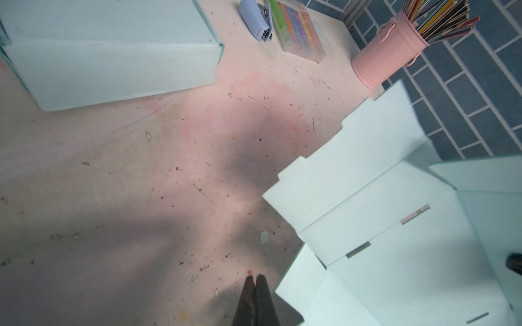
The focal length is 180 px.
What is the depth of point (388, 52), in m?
0.398
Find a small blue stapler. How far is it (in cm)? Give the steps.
Position in the image: (256, 14)
Edge pixels: (244, 20), (272, 20)
Span in the image = 272 − 244 = 28 px
Real span ≈ 4.5 cm
Distance = focal length × real span / span in the image = 180 × 4.5 / 28 = 28.9 cm
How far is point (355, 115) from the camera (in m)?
0.105
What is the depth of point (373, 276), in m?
0.150
